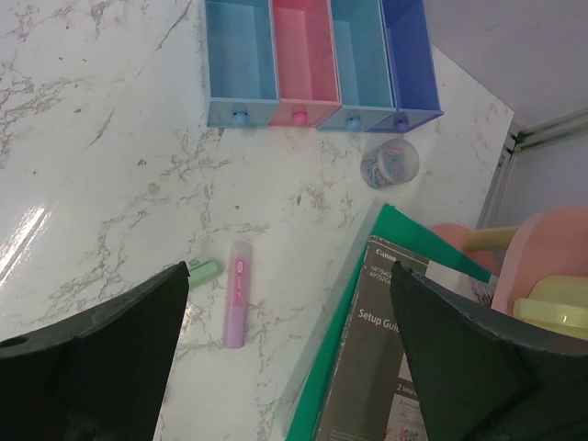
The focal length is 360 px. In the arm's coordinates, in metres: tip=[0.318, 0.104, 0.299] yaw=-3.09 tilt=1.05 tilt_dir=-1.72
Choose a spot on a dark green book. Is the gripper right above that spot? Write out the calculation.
Dark green book: pixel (321, 371)
Where the gripper would land: (209, 274)
Error right in the picture ~ 0.126 m
Error up in the picture ~ -0.111 m
Picture right, in the arm's axes = (cos(yaw), sin(yaw)) = (cos(-3.09), sin(-3.09)) = (-0.999, -0.052)
Picture up, in the arm's axes = (-sin(yaw), cos(yaw)) = (0.052, -0.999)
Move = error right * picture right + error up * picture up = 0.126 * (-0.999, -0.052) + (-0.111) * (0.052, -0.999) = (-0.132, 0.104) m
New position = tip + move = (0.318, 0.104) + (-0.132, 0.104) = (0.186, 0.208) m
Distance to move = sqrt((-0.132)**2 + 0.104**2) = 0.168 m
Lined up (within 0.02 m)? 0.168 >= 0.02, so no
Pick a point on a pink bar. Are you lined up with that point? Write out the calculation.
Pink bar: pixel (236, 296)
Where the gripper would land: (209, 274)
Error right in the picture ~ 0.031 m
Error up in the picture ~ -0.025 m
Picture right, in the arm's axes = (cos(yaw), sin(yaw)) = (cos(-3.09), sin(-3.09)) = (-0.999, -0.052)
Picture up, in the arm's axes = (-sin(yaw), cos(yaw)) = (0.052, -0.999)
Move = error right * picture right + error up * picture up = 0.031 * (-0.999, -0.052) + (-0.025) * (0.052, -0.999) = (-0.032, 0.023) m
New position = tip + move = (0.318, 0.104) + (-0.032, 0.023) = (0.286, 0.127) m
Distance to move = sqrt((-0.032)**2 + 0.023**2) = 0.039 m
Lined up (within 0.02 m)? 0.039 >= 0.02, so no
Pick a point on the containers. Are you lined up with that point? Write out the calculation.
Containers: pixel (279, 114)
Where the gripper would land: (209, 274)
Error right in the picture ~ 0.072 m
Error up in the picture ~ 0.186 m
Picture right, in the arm's axes = (cos(yaw), sin(yaw)) = (cos(-3.09), sin(-3.09)) = (-0.999, -0.052)
Picture up, in the arm's axes = (-sin(yaw), cos(yaw)) = (0.052, -0.999)
Move = error right * picture right + error up * picture up = 0.072 * (-0.999, -0.052) + 0.186 * (0.052, -0.999) = (-0.062, -0.190) m
New position = tip + move = (0.318, 0.104) + (-0.062, -0.190) = (0.256, -0.086) m
Distance to move = sqrt((-0.062)**2 + (-0.190)**2) = 0.200 m
Lined up (within 0.02 m)? 0.200 >= 0.02, so no
